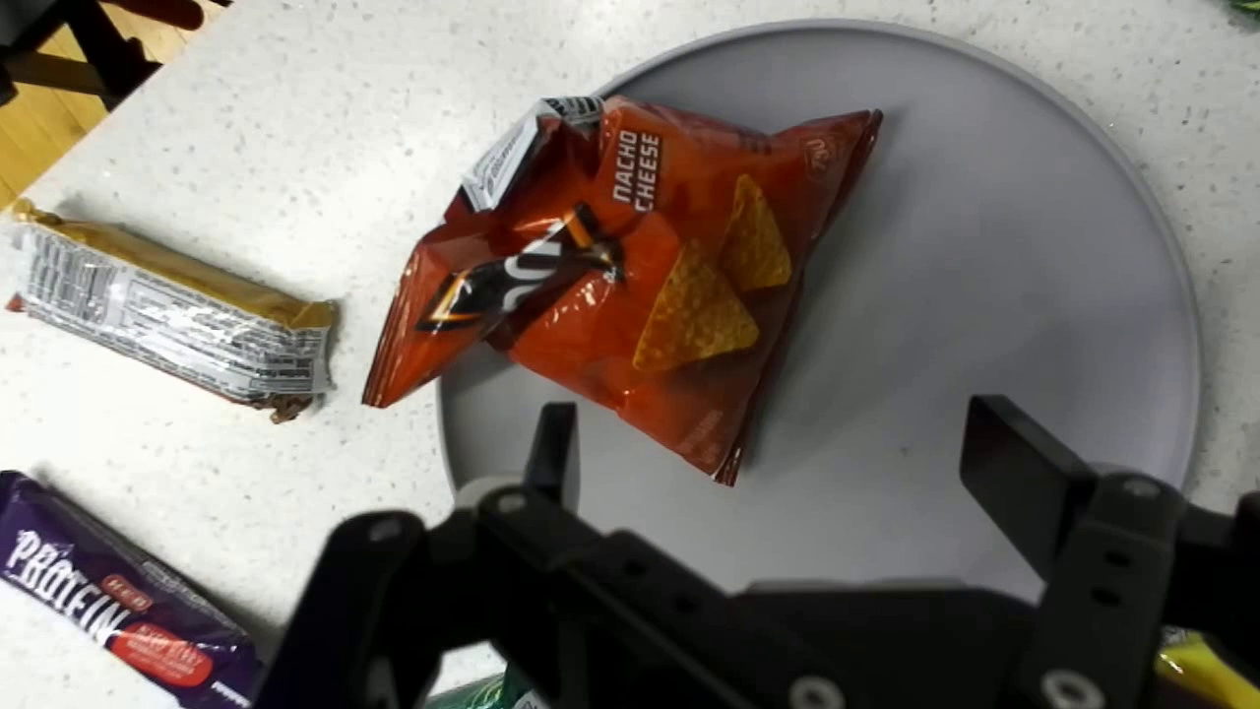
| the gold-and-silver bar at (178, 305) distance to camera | 25.9 centimeters |
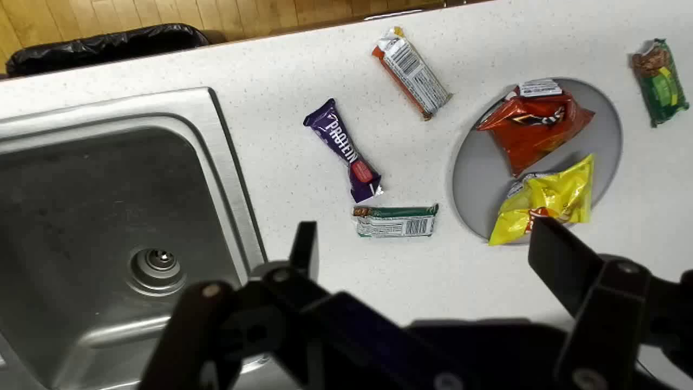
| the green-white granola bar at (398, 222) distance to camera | 57.5 centimeters |
